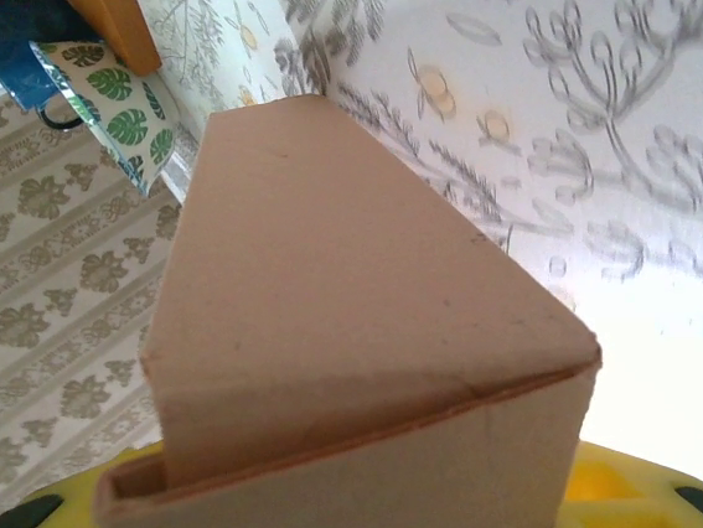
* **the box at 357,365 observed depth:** 5 centimeters.
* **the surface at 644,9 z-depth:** 7 centimeters.
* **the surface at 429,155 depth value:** 14 centimeters.
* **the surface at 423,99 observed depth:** 13 centimeters.
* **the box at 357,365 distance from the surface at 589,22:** 7 centimeters.
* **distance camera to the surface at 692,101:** 7 centimeters.
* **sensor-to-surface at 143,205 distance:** 79 centimeters.
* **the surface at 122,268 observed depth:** 77 centimeters.
